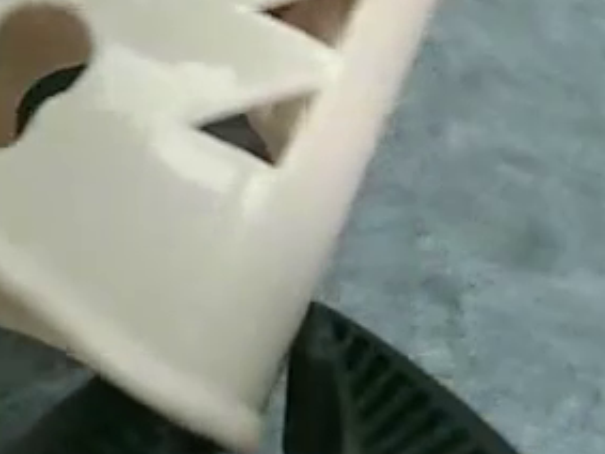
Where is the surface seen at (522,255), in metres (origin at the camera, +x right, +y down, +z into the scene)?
(0.043, 0.006, 0.188)

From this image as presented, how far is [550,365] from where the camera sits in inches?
7.28

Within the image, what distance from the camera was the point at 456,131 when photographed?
19.3cm

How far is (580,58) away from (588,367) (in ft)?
0.204

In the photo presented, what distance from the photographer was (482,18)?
197 millimetres

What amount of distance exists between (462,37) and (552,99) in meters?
0.022

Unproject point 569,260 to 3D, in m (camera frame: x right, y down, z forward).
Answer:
(0.052, 0.006, 0.188)

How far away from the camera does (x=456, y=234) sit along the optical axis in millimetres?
189

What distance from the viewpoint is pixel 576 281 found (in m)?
0.188

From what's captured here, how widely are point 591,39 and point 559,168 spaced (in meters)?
0.029

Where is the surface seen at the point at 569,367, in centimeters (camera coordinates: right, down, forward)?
(5.1, 2.7, 18.5)

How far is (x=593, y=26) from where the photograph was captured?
197 mm

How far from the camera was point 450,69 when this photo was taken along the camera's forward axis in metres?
0.195

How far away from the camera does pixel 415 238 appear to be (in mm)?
189

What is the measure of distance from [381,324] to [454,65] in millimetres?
55

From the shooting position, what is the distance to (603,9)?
19.7 centimetres
